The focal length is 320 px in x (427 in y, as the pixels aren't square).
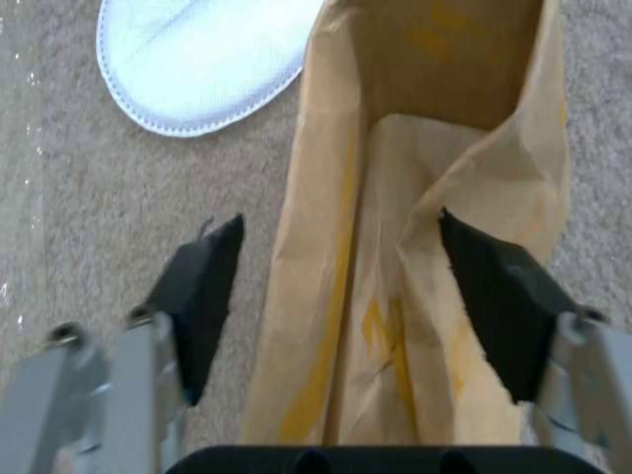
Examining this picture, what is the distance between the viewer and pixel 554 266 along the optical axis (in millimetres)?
155

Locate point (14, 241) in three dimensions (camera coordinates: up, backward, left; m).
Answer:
(-0.002, -0.176, 0.166)

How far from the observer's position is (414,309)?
5.84 inches

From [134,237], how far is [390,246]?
13.4 centimetres

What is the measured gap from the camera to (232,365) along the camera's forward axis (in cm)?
16.0

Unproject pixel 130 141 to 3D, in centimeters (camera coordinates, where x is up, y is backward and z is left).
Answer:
(4.0, -17.7, 10.3)

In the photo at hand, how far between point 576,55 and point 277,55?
0.509 feet

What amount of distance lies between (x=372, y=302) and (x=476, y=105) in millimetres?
83

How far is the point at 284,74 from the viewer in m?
0.168

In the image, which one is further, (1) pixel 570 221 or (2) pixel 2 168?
(2) pixel 2 168

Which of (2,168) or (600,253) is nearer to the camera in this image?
(600,253)

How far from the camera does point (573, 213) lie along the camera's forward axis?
15.7 centimetres

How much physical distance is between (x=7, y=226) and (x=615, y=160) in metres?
0.321

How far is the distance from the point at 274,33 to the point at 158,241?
0.103 metres

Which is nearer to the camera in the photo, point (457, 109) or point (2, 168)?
point (457, 109)

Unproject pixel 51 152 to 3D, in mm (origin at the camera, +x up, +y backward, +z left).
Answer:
(36, -180, 149)

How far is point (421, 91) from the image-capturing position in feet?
0.486

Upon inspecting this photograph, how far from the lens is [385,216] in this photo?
158mm

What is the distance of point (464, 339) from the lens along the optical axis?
14.6cm

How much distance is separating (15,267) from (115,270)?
0.188 feet

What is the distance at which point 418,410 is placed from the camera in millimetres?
146
